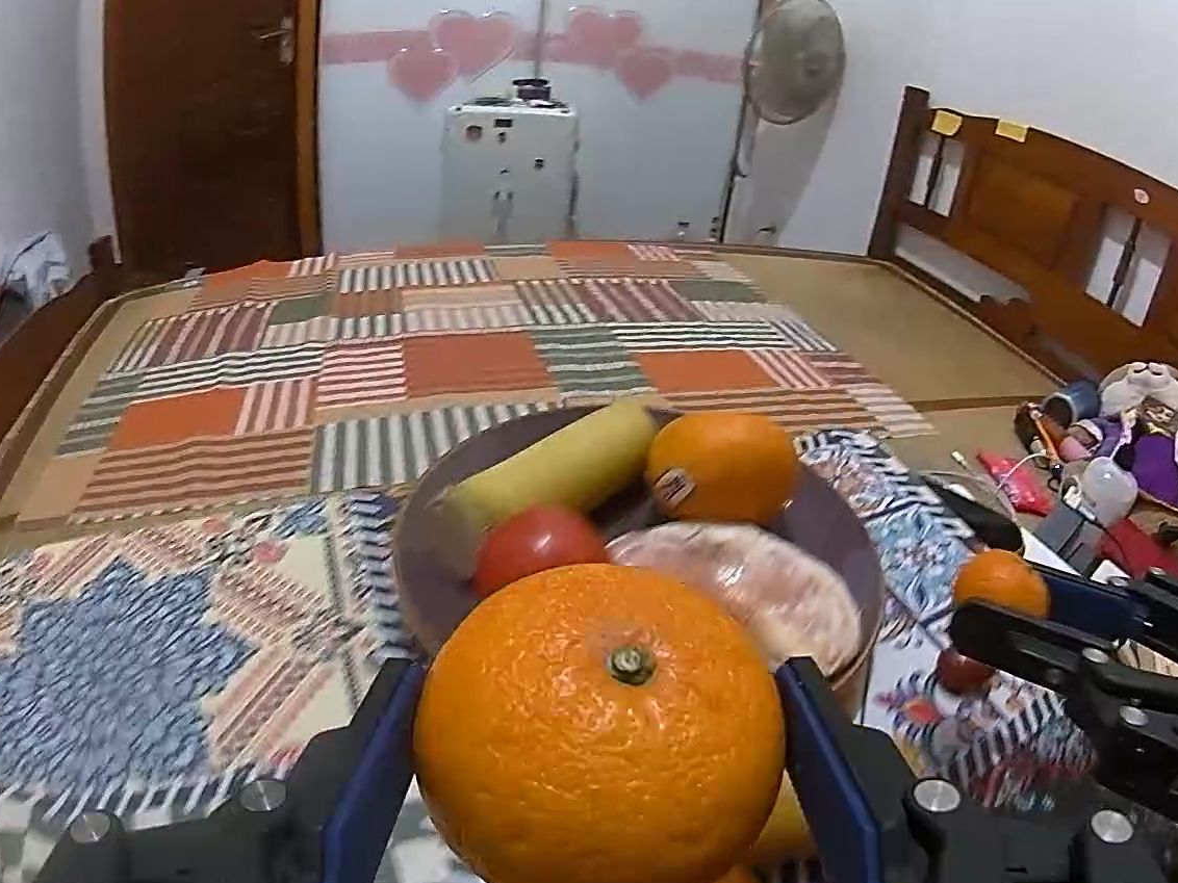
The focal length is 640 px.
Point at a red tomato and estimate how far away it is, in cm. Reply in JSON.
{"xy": [535, 540], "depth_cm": 20.2}
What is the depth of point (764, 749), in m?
0.091
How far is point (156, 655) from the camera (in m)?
0.206
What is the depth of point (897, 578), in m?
0.282
